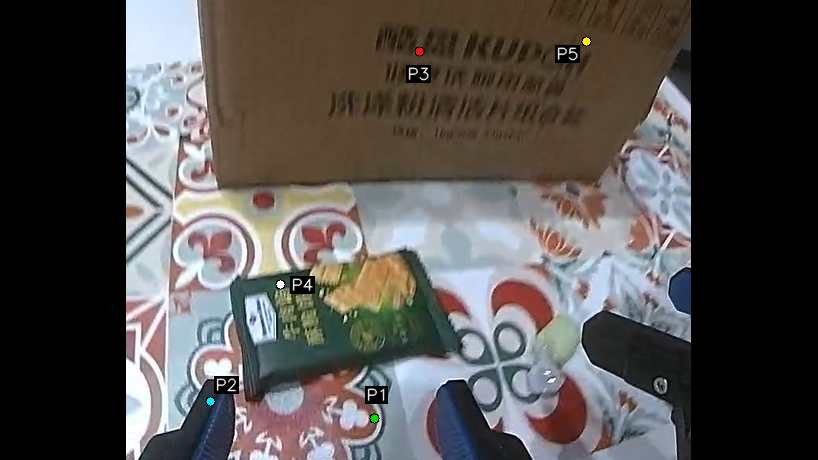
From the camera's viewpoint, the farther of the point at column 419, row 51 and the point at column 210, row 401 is the point at column 419, row 51.
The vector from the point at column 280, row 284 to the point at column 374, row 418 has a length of seven centimetres.
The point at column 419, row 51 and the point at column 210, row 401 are fifteen centimetres apart.
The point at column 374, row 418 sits seventeen centimetres from the camera.
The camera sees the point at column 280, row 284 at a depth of nineteen centimetres.
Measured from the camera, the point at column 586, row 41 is twenty centimetres away.
